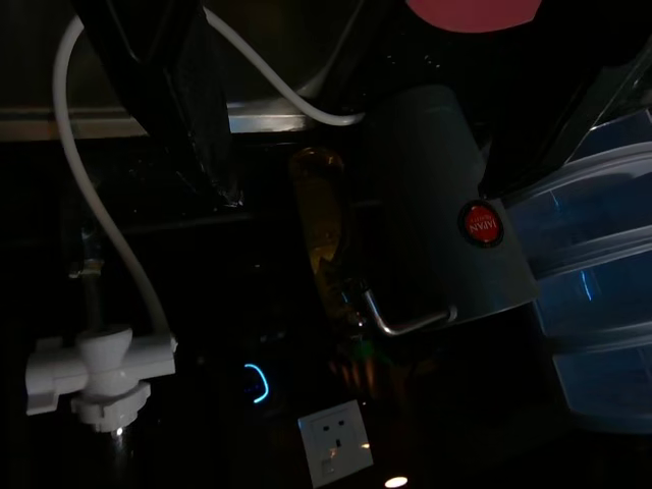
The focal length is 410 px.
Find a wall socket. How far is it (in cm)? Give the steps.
Pixel: (334, 440)
Opposite edges: (306, 452), (367, 435)
Size in the image = sqrt((367 - 306)^2 + (452 - 435)^2) = 63 px
Physical size: about 7.8 cm
Distance = focal length * physical size / size in the image = 410 * 7.8 / 63 = 50.8 cm
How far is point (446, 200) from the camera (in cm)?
39.4
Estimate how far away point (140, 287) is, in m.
0.352
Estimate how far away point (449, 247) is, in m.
0.384
